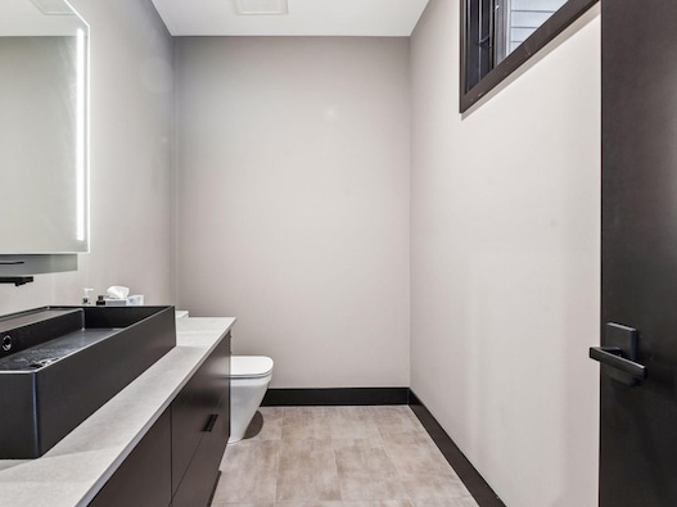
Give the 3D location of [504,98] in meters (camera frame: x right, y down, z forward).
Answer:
(0.66, -0.63, 1.83)

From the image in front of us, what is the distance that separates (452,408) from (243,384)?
116 cm

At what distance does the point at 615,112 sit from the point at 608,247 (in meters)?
0.29

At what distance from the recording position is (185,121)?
125 inches

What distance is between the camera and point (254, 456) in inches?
98.5

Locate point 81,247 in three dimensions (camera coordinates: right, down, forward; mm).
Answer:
(-1069, -27, 1793)

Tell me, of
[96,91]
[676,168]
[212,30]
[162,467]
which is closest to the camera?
[676,168]

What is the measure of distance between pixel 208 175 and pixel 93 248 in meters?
1.40

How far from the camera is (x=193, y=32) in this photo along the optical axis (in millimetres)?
3087

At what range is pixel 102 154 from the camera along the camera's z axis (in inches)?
79.1

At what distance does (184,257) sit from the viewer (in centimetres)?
320

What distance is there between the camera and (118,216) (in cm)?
222

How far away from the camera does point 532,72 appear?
159cm

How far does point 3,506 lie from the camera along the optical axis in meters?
0.63

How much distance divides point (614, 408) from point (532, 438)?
691 mm

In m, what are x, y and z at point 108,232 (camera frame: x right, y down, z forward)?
(-1.11, -0.10, 2.09)

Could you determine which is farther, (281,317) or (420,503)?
(281,317)

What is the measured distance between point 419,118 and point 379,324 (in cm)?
149

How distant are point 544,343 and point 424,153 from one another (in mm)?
1733

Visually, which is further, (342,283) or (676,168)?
(342,283)

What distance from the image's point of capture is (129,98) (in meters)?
2.32

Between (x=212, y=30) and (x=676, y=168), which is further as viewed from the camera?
(x=212, y=30)

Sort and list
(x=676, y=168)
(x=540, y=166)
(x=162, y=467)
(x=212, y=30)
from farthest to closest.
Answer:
(x=212, y=30), (x=540, y=166), (x=162, y=467), (x=676, y=168)
